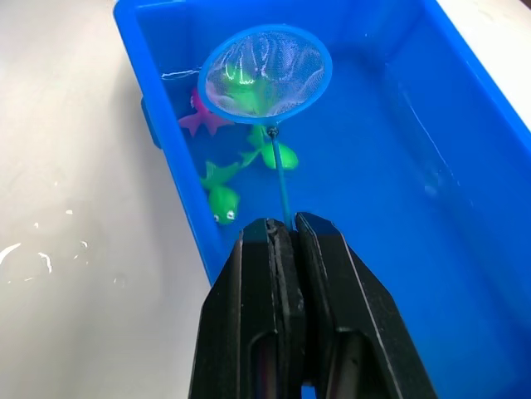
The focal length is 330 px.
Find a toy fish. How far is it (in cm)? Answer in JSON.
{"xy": [222, 200], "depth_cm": 18.9}
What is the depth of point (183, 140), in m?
0.156
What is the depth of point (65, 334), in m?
0.164
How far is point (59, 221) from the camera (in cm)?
18.8
